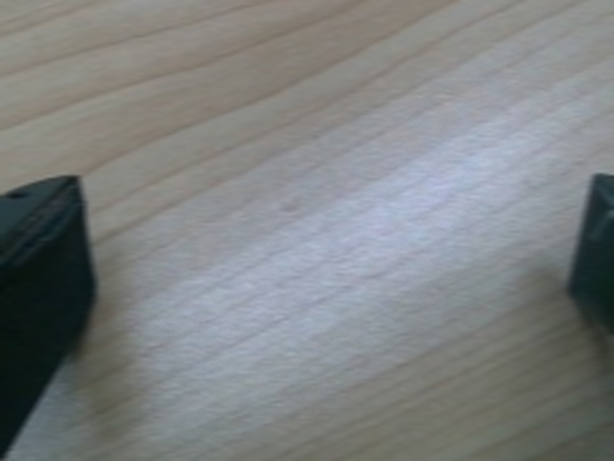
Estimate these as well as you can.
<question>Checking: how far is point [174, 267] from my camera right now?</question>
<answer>103 millimeters</answer>
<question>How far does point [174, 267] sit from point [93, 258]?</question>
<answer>16 millimeters</answer>
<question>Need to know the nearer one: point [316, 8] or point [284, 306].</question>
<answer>Point [284, 306]</answer>
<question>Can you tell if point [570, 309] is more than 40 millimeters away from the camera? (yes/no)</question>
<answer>Yes</answer>
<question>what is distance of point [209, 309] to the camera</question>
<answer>101 millimeters</answer>
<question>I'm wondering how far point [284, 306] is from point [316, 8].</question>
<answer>72 millimeters</answer>
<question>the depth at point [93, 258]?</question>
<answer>104 millimeters</answer>
